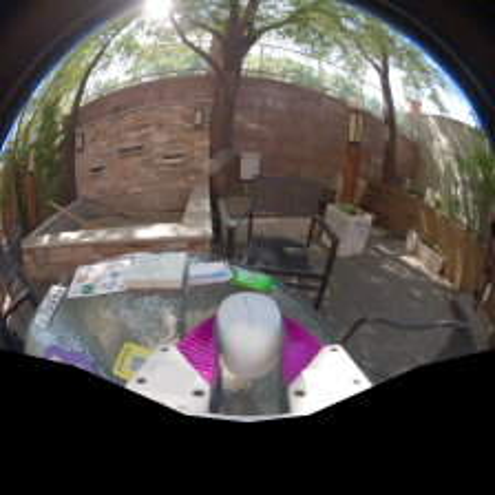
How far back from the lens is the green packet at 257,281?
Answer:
Around 46.0 cm
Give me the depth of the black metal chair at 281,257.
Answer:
Around 119.0 cm
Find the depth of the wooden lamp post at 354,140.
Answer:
Around 199.7 cm
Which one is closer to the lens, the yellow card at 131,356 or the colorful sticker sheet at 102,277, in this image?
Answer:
The yellow card
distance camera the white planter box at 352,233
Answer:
Around 194.3 cm
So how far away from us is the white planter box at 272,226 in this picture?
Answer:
Around 230.6 cm
